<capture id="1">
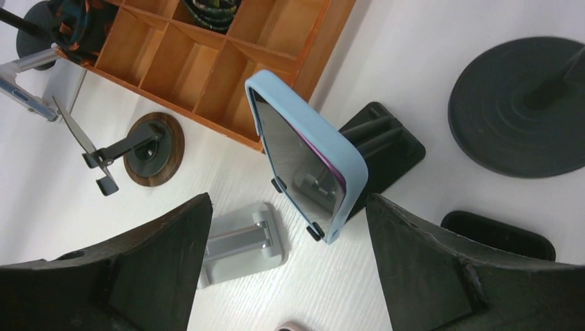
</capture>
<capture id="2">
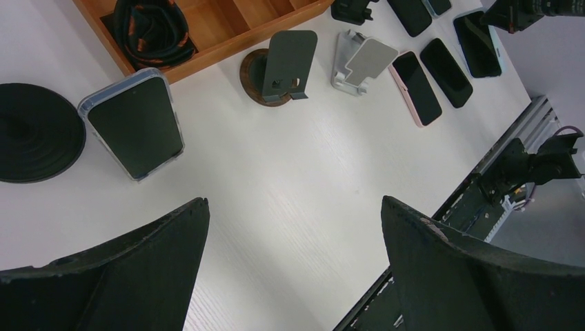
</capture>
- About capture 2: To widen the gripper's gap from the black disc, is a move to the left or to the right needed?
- right
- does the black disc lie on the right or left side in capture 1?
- right
